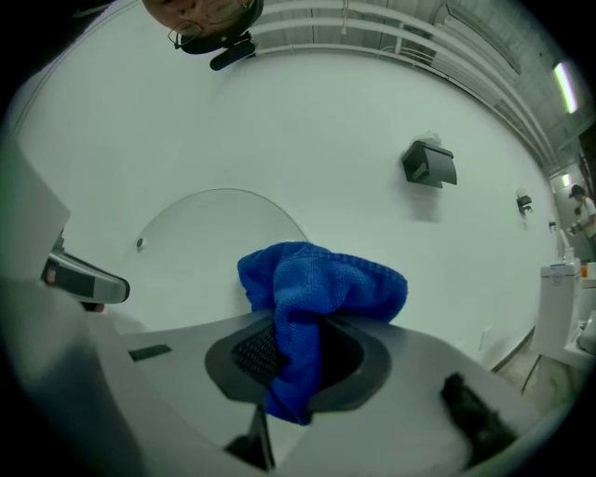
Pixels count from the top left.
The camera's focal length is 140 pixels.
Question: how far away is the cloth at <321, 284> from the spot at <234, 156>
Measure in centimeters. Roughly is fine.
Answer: ~60 cm

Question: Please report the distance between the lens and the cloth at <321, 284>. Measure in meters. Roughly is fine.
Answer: ~0.08 m

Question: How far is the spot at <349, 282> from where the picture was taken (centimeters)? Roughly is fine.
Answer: ~8 cm

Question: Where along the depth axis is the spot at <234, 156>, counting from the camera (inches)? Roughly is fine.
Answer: ~19 in

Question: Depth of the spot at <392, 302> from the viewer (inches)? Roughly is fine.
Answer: ~3 in

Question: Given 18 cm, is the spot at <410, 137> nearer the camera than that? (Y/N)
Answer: N

